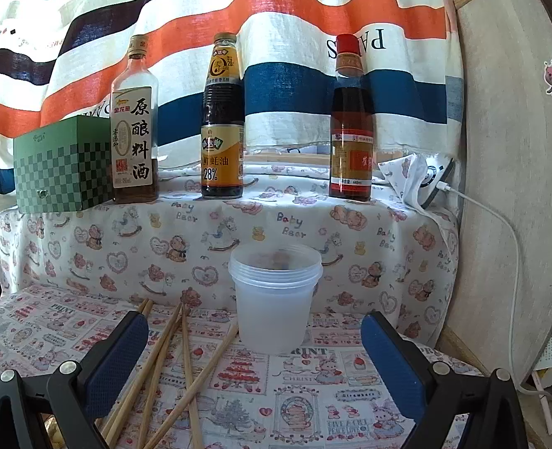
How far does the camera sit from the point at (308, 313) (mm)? about 264 mm
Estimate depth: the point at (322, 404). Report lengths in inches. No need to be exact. about 7 in
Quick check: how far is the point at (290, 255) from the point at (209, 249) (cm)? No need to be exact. about 10 cm
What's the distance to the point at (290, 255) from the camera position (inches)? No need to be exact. about 12 in
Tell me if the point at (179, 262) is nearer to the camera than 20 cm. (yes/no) no
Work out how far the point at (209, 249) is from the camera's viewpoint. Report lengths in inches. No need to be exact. about 12 in
